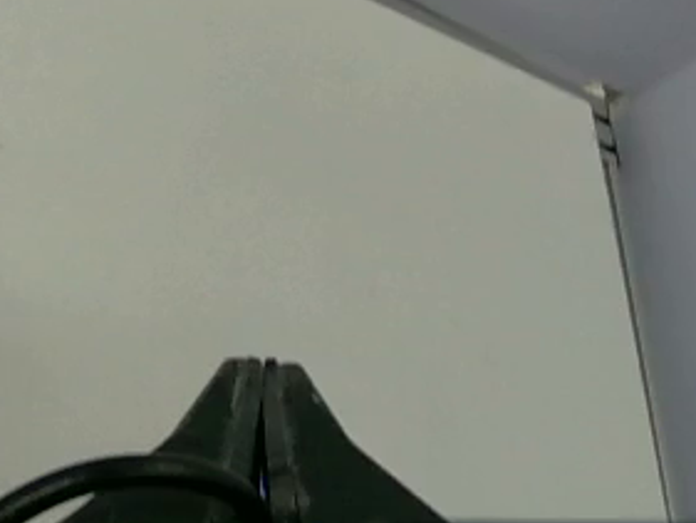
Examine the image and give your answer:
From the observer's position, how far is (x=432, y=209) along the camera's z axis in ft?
2.17

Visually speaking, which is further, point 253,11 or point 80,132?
point 253,11

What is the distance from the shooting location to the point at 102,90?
1.737ft

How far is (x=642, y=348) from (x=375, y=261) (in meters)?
0.27

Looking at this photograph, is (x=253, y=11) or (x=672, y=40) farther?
(x=672, y=40)

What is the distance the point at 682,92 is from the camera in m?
0.85

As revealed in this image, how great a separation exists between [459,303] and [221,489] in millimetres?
560

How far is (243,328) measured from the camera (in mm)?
528

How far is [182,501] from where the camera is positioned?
0.285ft

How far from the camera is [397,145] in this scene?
26.22 inches

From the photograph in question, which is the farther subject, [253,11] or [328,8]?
[328,8]

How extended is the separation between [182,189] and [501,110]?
1.022 ft

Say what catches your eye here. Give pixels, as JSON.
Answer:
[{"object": "black cable", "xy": [102, 487]}]

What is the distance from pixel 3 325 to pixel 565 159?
487mm

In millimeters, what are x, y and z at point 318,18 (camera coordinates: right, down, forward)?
(-21, -167, 668)

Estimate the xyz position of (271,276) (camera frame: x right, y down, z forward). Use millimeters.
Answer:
(-44, 8, 553)

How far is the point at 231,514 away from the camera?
0.09 meters

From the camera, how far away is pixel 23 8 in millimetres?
517
